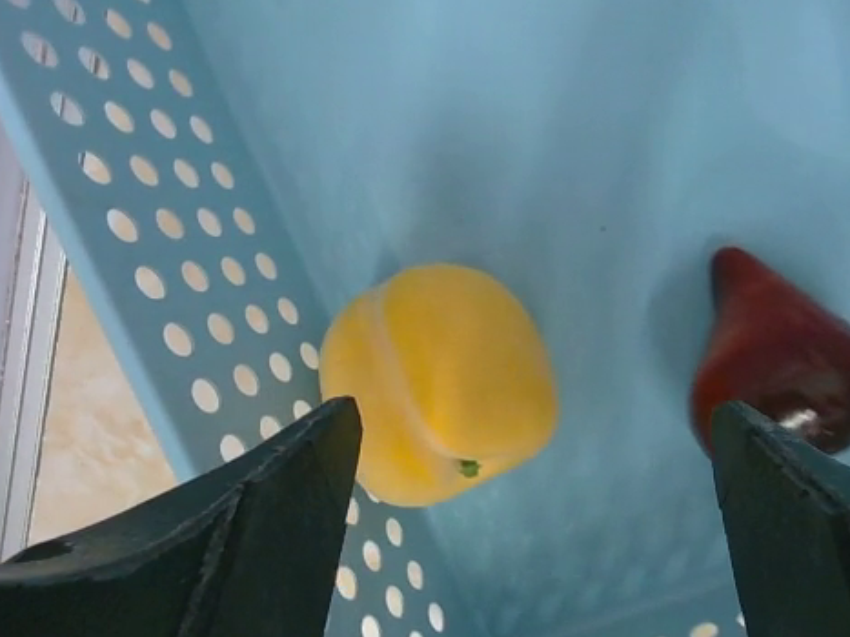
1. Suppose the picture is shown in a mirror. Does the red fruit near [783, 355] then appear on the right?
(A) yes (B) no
B
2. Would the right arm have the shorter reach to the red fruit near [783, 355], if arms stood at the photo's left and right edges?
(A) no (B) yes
B
